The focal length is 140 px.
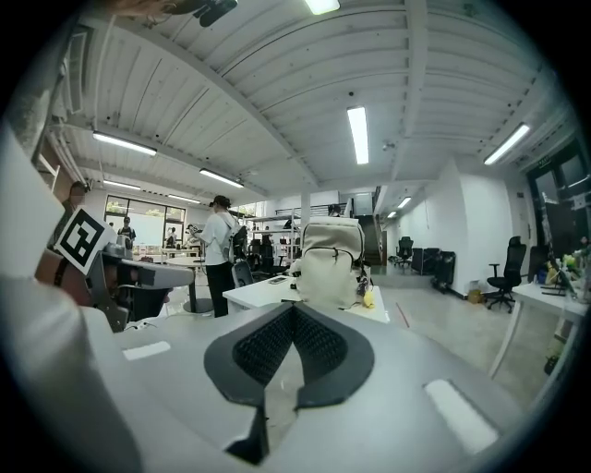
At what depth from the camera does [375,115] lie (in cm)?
146.9

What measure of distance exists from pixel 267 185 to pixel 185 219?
11.832 feet

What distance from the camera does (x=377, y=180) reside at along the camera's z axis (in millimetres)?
3174

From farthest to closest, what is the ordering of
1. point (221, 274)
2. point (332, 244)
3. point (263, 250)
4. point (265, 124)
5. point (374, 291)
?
point (263, 250) → point (265, 124) → point (221, 274) → point (374, 291) → point (332, 244)

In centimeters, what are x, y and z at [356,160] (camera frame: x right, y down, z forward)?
(107.2, -126.2, 205.9)

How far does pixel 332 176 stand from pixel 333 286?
3639mm

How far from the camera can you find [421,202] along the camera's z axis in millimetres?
3339

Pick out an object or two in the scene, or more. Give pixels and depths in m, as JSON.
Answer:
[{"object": "backpack", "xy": [331, 262], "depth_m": 0.609}]

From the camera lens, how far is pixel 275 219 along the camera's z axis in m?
4.127

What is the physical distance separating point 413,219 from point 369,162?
2985mm

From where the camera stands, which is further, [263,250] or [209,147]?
[263,250]

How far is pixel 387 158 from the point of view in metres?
2.450

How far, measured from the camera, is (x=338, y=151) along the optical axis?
247.0 cm

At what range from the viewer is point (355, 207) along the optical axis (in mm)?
5008

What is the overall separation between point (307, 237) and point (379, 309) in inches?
19.20

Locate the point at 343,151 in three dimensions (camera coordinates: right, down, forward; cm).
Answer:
(101.7, -168.9, 245.3)

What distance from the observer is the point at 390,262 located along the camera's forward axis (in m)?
4.602

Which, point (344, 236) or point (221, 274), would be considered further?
point (221, 274)
